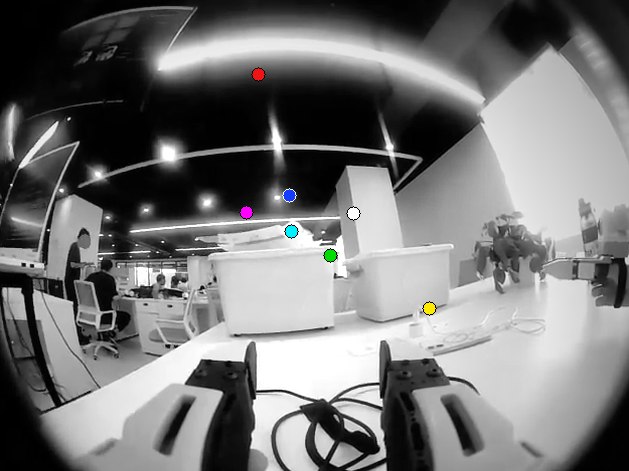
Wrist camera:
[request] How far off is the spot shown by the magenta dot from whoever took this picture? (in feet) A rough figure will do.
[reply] 17 feet
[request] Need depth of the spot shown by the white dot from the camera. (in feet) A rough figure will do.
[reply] 10 feet
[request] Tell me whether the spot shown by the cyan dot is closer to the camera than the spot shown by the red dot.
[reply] Yes
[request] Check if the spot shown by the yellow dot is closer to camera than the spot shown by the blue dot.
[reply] Yes
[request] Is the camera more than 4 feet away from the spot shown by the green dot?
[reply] No
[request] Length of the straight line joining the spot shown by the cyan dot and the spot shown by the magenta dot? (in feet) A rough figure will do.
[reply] 15 feet
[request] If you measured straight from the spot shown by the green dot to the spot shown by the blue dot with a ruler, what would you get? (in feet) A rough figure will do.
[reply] 13 feet
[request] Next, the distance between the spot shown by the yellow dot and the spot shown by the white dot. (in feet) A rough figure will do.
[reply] 8 feet
